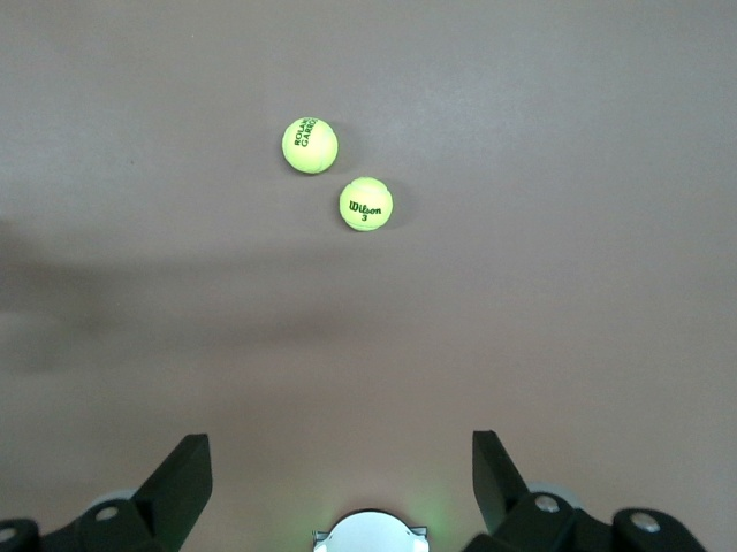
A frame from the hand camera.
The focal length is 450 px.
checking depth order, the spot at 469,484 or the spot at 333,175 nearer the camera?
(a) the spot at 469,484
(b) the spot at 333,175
b
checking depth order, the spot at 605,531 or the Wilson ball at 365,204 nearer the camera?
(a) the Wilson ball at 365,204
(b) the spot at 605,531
b
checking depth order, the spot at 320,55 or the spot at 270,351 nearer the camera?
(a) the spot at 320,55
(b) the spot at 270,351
a
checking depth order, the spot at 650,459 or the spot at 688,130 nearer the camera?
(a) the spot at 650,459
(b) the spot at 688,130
b
